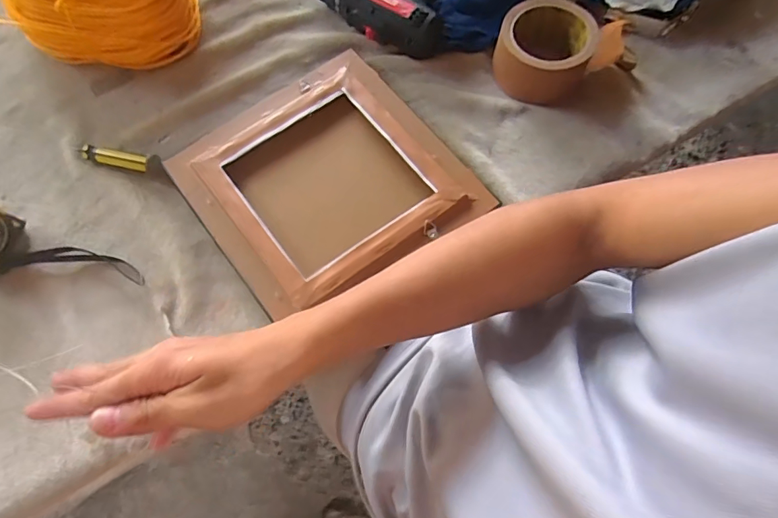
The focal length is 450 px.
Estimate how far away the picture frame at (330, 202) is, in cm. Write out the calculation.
Endpoints: (224, 255), (430, 128)
Physical size ≈ 24.7 cm
Apparent size = √((430 - 224)² + (255 - 128)²) = 242 px
Depth = focal length · physical size / apparent size = 450 · 24.7 / 242 = 45.9 cm
